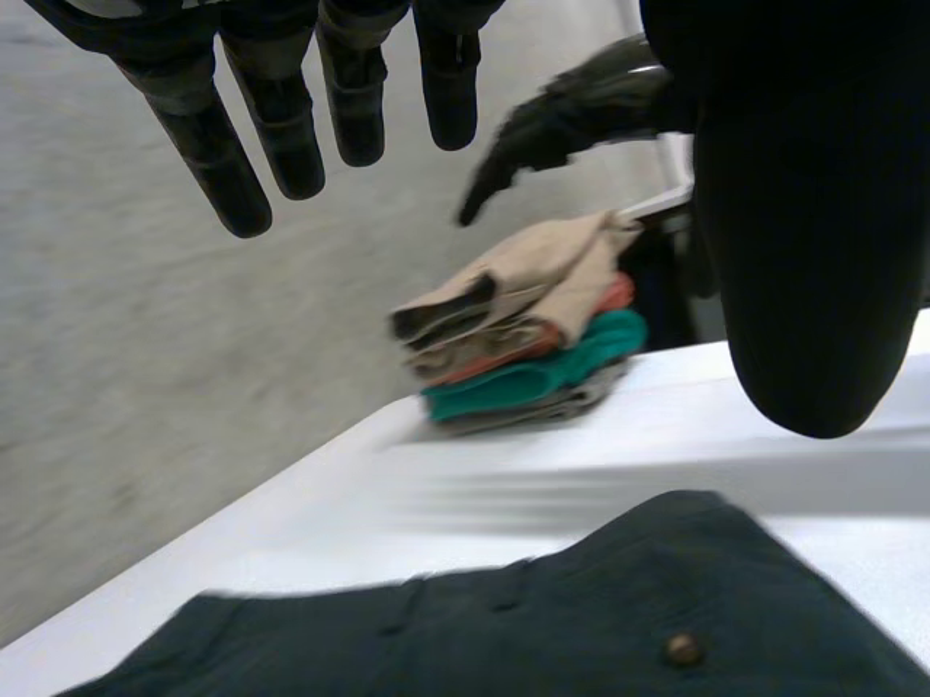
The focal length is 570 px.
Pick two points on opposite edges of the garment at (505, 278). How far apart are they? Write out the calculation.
True size ≈ 26.3 cm
Endpoints: (399, 339), (619, 215)
Size in the image = √((619 - 399)² + (339 - 215)²) = 253 px
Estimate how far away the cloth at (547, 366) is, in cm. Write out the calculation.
True size ≈ 26.3 cm
Endpoints: (430, 416), (644, 326)
Size in the image = √((644 - 430)² + (416 - 326)²) = 232 px
Depth = focal length × true size / size in the image = 570 × 26.3 / 232 = 64.6 cm
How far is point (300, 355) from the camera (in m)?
0.831
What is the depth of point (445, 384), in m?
0.643
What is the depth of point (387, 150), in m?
1.057
